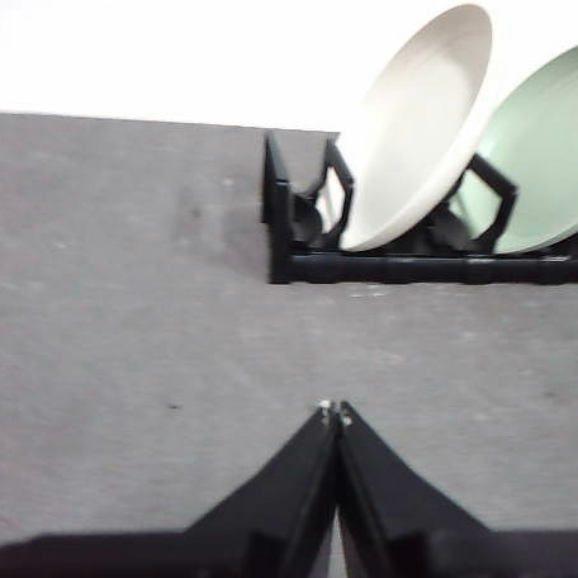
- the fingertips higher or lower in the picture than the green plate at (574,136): Lower
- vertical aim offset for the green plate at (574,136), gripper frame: Up: 4 cm
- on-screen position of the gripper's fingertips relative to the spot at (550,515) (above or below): Above
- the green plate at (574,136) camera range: 48 cm
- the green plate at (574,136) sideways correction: Right: 20 cm
